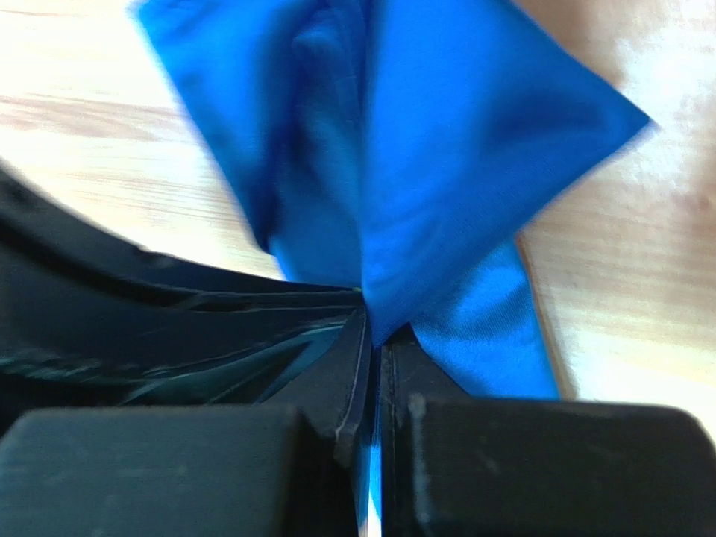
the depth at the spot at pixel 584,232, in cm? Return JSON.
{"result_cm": 13.9}
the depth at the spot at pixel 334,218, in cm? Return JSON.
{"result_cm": 15.9}
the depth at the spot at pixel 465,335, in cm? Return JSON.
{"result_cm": 16.1}
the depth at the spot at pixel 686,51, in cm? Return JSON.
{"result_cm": 10.9}
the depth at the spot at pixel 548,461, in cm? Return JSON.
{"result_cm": 3.1}
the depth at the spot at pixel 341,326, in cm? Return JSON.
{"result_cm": 14.1}
